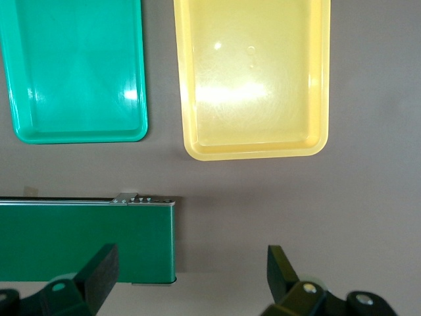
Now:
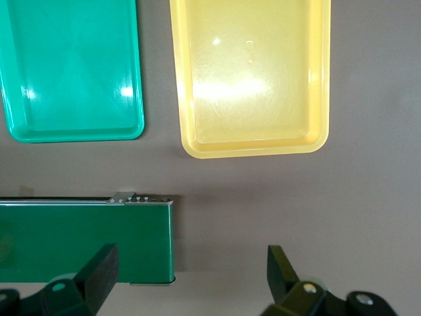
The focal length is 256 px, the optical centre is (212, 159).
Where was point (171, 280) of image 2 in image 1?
[172, 280]
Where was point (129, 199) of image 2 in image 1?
[132, 200]
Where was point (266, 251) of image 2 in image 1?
[266, 252]
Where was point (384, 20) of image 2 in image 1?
[382, 28]
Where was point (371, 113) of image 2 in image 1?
[370, 117]
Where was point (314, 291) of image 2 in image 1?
on the gripper
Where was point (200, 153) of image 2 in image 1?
[202, 155]
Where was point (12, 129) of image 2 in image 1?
[18, 130]
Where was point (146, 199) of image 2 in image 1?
[149, 200]
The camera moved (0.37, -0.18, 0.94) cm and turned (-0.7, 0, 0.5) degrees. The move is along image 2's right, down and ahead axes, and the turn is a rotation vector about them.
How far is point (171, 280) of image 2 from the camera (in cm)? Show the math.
Match in image 1: (172, 280)
Lens distortion: small
Corrected for the turn = (172, 280) rotated by (0.7, 0, -0.5) degrees = (173, 277)
Shift in y = 277 - 280 = -3 px, too small to triangulate
Depth by eye: about 46.6 cm
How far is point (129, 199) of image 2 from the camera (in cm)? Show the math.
Match in image 1: (132, 200)
Lens distortion: small
Corrected for the turn = (132, 200) rotated by (0.7, 0, -0.5) degrees = (132, 197)
Shift in x = 132 - 129 = 3 px, too small to triangulate
Depth by eye: about 45.1 cm
